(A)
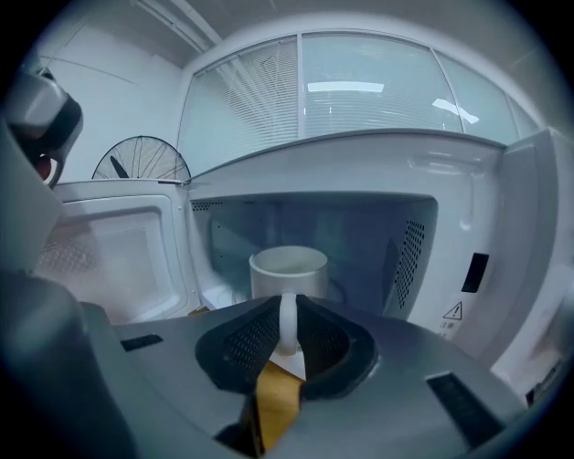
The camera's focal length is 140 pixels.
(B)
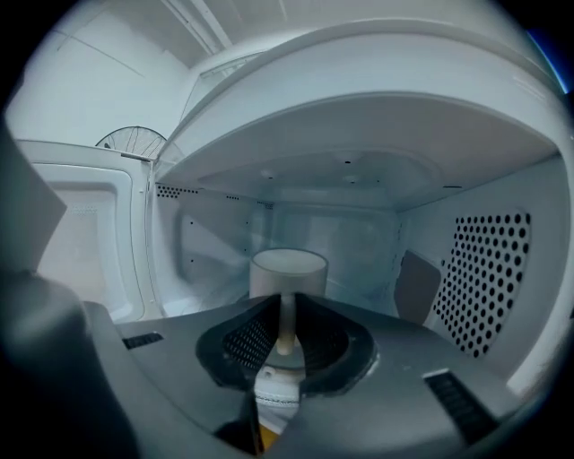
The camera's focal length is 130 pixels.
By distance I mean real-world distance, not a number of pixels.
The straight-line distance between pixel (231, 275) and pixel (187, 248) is 11 cm.
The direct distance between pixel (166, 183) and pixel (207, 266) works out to 15 cm.
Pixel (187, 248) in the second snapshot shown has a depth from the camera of 18 cm.
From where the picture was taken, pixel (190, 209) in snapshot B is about 18 cm away.
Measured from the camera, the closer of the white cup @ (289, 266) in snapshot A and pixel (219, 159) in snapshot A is the white cup @ (289, 266) in snapshot A.
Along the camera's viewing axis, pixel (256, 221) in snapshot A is 35 cm out.
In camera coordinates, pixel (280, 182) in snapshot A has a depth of 9 cm.
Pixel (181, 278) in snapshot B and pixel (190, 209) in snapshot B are 11 cm apart.
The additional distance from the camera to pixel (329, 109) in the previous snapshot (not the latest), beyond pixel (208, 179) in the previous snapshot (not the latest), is 45 cm.
